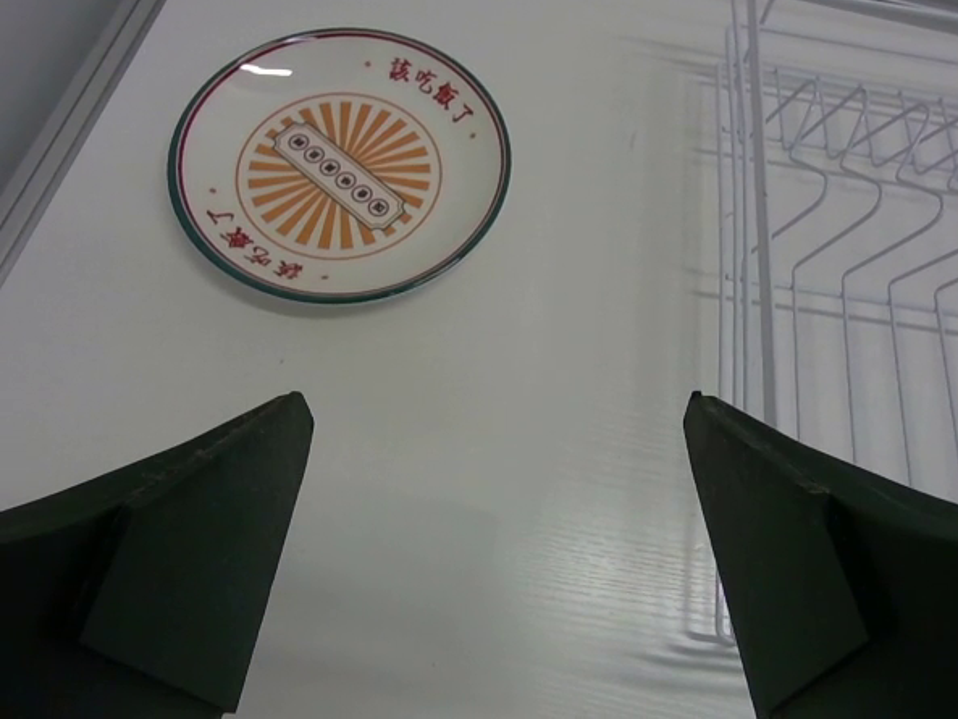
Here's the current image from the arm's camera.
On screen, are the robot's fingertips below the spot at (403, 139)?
yes

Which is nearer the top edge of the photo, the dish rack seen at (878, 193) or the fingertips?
the dish rack seen at (878, 193)

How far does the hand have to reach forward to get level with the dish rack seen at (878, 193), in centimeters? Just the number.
27.5

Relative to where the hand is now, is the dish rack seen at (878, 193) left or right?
right

